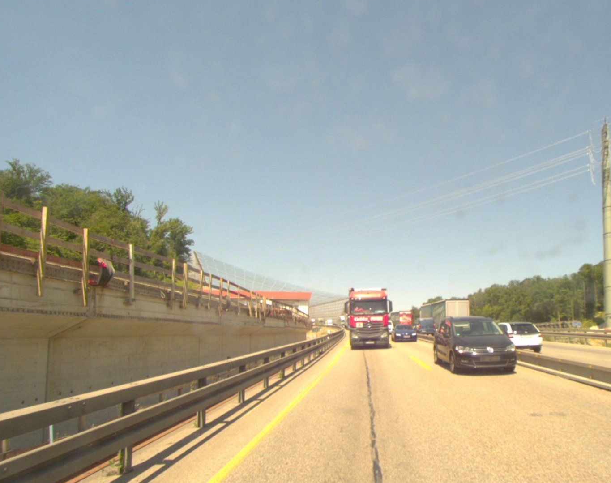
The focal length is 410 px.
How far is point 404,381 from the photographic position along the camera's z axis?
10.6 meters

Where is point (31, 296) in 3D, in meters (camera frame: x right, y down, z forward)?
(-5.76, 1.30, 9.80)

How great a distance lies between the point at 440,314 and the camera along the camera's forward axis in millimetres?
45444

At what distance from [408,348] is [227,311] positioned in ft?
36.1

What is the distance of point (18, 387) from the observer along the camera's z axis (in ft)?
34.1

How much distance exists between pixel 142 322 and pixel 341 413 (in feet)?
29.3

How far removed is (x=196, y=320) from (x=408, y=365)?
9.30 metres

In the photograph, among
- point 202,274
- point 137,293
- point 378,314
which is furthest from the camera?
point 378,314

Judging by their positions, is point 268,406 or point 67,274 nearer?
point 268,406

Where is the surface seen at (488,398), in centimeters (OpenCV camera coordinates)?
(389, 326, 767)

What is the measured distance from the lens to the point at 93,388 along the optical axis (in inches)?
509

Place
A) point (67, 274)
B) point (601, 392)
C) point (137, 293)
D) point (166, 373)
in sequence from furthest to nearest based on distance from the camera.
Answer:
point (166, 373) → point (137, 293) → point (67, 274) → point (601, 392)

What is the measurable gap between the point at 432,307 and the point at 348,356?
107 feet

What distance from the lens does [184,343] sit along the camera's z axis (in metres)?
19.3

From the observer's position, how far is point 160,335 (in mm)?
16586

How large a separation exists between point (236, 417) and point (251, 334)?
2328 cm

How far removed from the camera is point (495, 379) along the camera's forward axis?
32.7ft

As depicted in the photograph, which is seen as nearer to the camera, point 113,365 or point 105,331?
point 105,331

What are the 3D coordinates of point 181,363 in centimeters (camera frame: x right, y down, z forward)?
(-546, 562, 1894)

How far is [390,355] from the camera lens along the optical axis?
64.7 ft

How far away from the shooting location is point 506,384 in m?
9.16

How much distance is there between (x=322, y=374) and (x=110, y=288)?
672 cm

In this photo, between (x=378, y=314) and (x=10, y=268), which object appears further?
(x=378, y=314)
